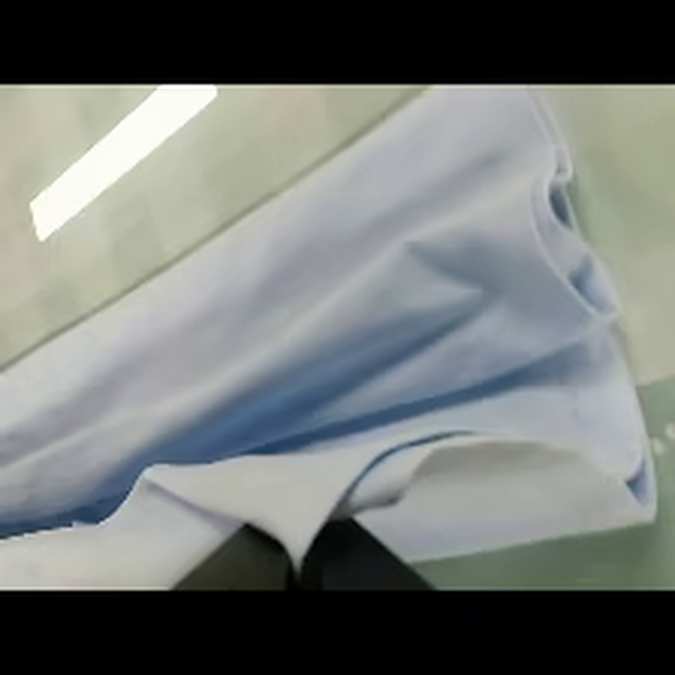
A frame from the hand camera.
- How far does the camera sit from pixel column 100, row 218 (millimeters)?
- 410 mm
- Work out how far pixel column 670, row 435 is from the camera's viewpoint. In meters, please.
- 0.234 m
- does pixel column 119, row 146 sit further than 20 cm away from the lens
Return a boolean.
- true
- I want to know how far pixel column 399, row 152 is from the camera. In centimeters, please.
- 28.1 cm
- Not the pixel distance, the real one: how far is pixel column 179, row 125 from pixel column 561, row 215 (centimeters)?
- 21.0 cm
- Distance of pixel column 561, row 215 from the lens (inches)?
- 9.8 in
